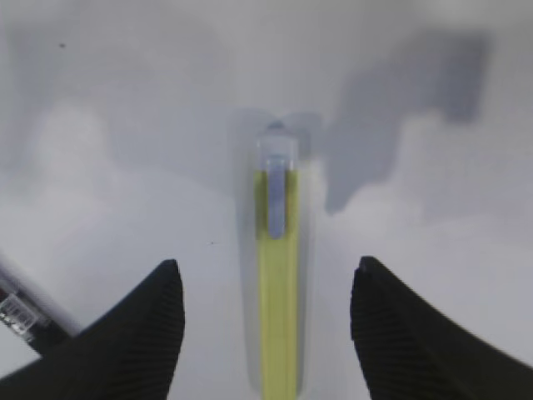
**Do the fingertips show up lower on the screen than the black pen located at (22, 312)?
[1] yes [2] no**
2

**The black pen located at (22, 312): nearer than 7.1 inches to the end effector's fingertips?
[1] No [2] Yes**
2

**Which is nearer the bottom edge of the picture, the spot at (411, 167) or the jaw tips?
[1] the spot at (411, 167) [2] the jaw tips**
2

